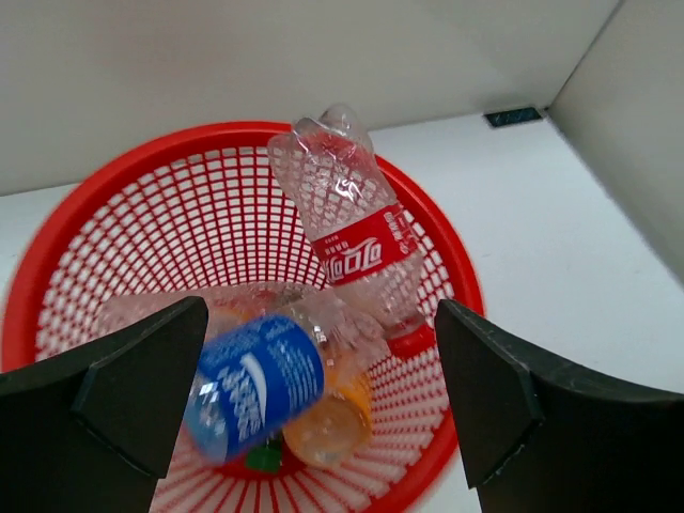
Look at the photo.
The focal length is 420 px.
**Question:** Any orange bottle in view? Answer in JSON.
**Answer:** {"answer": true}

